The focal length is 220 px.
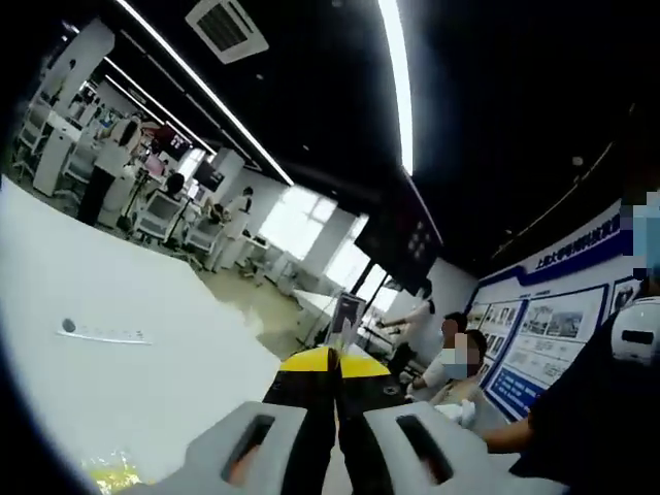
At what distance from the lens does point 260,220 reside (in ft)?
18.644

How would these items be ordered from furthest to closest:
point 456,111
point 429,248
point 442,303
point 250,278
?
point 250,278
point 442,303
point 456,111
point 429,248

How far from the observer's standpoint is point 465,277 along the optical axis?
402.0cm

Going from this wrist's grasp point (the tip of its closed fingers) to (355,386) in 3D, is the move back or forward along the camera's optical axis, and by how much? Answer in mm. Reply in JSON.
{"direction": "back", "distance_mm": 56}

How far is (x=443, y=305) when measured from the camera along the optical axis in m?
3.929

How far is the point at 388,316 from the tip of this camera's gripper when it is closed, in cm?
440.6

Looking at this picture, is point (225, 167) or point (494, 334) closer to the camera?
point (494, 334)

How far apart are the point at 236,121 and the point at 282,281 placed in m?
3.582

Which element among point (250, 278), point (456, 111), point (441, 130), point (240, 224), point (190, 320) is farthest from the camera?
point (250, 278)

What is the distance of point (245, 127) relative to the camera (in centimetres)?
354.6

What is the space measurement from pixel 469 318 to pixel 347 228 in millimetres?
3383

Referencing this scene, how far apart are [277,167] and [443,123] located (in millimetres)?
4042

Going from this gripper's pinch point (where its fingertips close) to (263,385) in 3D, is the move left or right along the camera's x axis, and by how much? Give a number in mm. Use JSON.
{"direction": "left", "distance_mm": 200}

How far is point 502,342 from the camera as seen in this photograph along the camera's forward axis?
1.696m

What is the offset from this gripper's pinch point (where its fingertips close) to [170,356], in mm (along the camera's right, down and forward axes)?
(-394, 214, 245)

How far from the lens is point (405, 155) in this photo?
6.698ft

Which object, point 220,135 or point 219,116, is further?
point 220,135

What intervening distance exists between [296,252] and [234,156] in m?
3.501

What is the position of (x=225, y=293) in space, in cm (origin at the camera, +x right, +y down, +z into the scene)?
(-157.7, 66.9, 284.8)

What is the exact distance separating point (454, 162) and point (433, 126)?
0.533 meters

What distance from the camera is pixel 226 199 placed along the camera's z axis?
6.134m

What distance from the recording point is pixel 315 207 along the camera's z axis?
18.254 feet

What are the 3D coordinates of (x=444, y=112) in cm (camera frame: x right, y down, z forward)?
(108.4, -131.2, 163.4)

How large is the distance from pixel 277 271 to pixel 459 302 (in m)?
4.090

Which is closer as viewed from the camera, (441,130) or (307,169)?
(441,130)

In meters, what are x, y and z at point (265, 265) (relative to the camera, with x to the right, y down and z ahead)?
(-1.435, 0.382, 4.422)

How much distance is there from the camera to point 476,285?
385.9 cm
